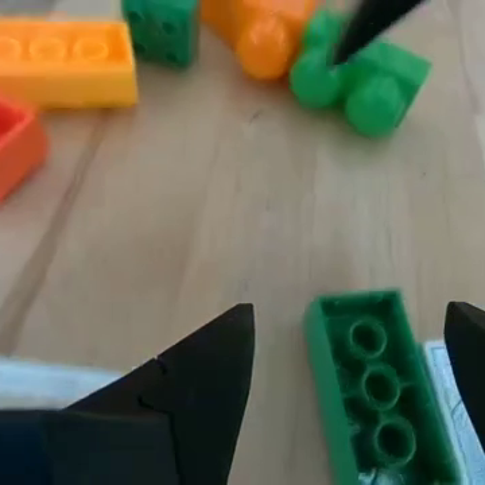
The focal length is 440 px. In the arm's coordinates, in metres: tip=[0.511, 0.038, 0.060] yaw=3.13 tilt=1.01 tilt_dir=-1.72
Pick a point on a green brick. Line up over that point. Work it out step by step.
Green brick: pixel (383, 429)
Going straight down, the gripper lands at: (315, 370)
Gap right in the image ≈ 0.021 m
Gap up in the image ≈ -0.017 m
Image right, in the arm's axes = (cos(yaw), sin(yaw)) = (cos(3.13), sin(3.13)) = (-1.000, 0.012)
Image up, in the arm's axes = (-sin(yaw), cos(yaw)) = (-0.012, -1.000)
Move = gap right × image right + gap up × image up = 0.021 × (-1.000, 0.012) + (-0.017) × (-0.012, -1.000) = (-0.021, 0.017) m
New position = tip + move = (0.511, 0.038) + (-0.021, 0.017) = (0.490, 0.055) m
Distance to move = √((-0.021)² + 0.017²) = 0.027 m
Lined up already (within 0.02 m)? 0.027 ≥ 0.02, so no
